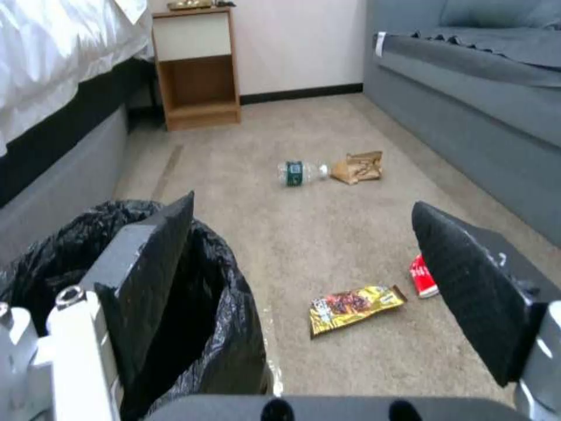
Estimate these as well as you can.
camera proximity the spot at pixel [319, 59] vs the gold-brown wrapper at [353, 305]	The gold-brown wrapper at [353, 305].
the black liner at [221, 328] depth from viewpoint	22 centimeters.
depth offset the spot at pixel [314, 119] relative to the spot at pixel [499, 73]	76 centimeters.
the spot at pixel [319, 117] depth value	156 centimeters.
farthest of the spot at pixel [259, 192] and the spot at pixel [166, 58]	The spot at pixel [166, 58].
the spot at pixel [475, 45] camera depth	90 centimeters.
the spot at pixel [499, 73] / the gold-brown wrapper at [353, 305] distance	66 centimeters.
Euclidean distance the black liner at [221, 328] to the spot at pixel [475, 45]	106 centimeters.
